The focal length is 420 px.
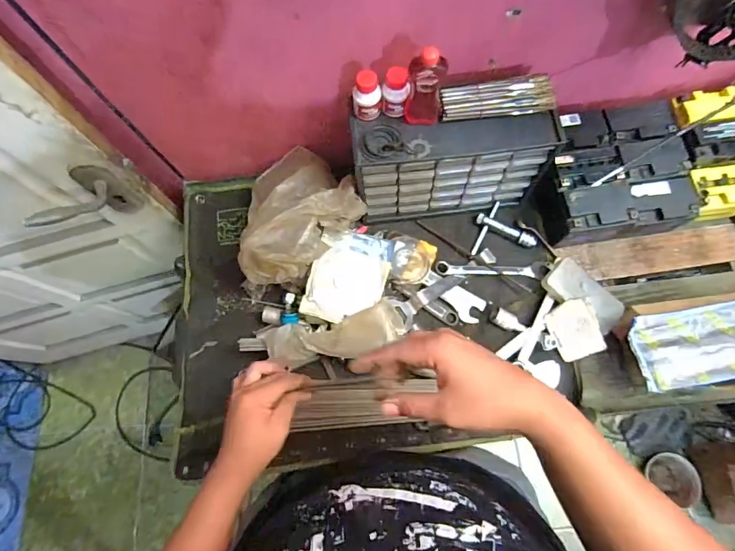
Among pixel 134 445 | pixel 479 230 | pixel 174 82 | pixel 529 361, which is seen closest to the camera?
pixel 174 82

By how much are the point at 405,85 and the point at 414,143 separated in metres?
0.079

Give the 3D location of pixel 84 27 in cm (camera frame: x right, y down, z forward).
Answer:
(-34.1, -29.9, 48.7)

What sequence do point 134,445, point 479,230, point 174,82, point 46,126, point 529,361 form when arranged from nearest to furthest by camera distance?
point 46,126 → point 174,82 → point 529,361 → point 479,230 → point 134,445

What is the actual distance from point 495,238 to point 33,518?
1.582 m

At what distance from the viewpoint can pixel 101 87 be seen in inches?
22.51

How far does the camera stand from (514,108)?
1.914ft

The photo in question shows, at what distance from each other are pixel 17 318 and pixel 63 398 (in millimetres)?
522

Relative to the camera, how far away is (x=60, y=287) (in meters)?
0.968

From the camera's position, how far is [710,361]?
63.0 centimetres

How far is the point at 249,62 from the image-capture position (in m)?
0.584

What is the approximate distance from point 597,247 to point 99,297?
3.763 ft

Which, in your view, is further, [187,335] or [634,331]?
[187,335]

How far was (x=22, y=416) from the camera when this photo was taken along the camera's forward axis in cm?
142.5

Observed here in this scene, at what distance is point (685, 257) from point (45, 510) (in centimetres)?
180.6

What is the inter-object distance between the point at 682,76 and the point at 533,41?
40.8cm

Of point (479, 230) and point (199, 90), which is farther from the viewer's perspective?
point (479, 230)

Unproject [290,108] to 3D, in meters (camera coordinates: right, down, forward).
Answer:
(-0.129, -0.283, 0.697)

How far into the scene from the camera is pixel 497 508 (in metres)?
0.398

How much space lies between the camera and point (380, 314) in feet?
2.129

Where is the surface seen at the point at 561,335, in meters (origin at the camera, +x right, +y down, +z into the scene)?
(0.317, 0.094, 0.703)

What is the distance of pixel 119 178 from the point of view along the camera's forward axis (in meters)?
0.659

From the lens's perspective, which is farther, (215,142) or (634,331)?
(215,142)
